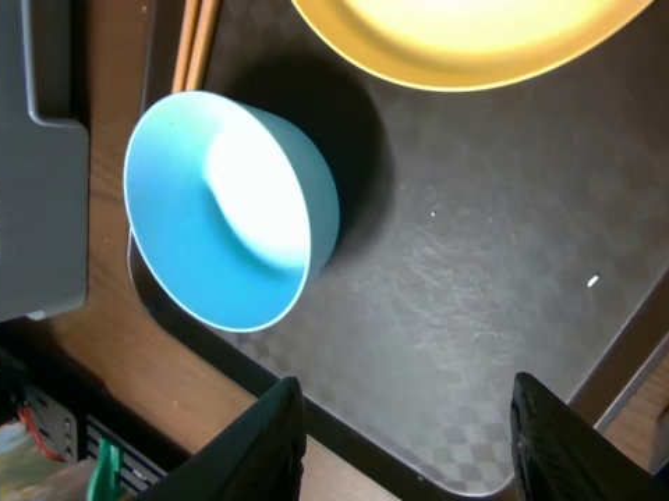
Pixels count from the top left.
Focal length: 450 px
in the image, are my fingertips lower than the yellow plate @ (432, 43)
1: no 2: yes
2

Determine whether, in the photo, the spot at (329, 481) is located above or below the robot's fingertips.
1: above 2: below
2

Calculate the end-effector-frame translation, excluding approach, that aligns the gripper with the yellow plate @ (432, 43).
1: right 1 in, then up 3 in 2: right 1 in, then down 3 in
1

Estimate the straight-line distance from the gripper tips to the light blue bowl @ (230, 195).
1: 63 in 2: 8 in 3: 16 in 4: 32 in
2

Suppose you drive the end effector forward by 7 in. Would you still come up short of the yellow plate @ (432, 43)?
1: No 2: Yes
1

